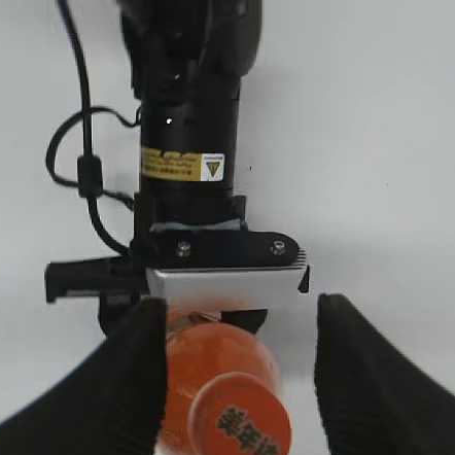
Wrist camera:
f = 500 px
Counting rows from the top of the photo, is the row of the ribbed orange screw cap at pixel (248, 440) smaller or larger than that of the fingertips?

larger

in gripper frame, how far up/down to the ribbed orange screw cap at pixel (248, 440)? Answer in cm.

down: 4.3

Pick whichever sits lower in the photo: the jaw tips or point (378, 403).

point (378, 403)

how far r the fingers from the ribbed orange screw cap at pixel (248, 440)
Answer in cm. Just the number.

4.4

